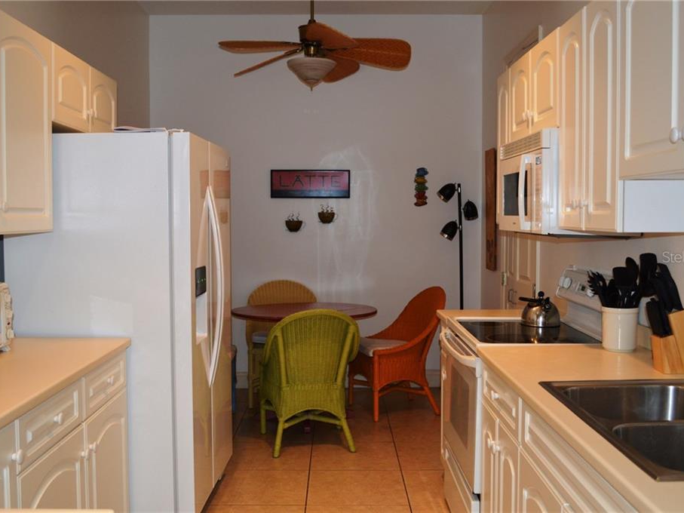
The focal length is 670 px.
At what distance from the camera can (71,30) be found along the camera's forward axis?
3.94m

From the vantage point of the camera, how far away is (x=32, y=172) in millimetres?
2555

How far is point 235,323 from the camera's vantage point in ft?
18.4

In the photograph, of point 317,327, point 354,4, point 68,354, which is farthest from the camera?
point 354,4

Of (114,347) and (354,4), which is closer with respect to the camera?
(114,347)

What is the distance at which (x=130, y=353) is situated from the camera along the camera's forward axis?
2843mm

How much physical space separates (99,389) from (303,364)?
1.55 meters

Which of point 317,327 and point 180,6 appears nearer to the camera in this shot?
point 317,327

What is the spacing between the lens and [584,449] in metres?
1.48

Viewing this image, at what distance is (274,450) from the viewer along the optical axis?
3960 mm

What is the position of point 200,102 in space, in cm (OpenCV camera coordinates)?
(-116, -126, 551)

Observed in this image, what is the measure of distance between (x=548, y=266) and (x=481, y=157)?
1997mm

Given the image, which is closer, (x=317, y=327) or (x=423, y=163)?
(x=317, y=327)

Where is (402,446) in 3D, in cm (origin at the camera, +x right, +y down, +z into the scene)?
(37, 117, 416)

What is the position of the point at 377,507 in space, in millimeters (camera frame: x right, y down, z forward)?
(174, 1234, 3318)

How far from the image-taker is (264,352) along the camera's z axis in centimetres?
397

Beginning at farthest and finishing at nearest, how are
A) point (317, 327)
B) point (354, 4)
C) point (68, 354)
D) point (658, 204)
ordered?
point (354, 4) > point (317, 327) > point (68, 354) > point (658, 204)

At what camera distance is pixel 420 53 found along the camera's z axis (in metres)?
5.48

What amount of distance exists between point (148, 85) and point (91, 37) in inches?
46.9

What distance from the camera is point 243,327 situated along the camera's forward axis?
560 cm

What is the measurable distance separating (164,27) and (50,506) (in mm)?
4344

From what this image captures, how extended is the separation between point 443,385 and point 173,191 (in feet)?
5.22

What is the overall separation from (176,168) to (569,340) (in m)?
1.78
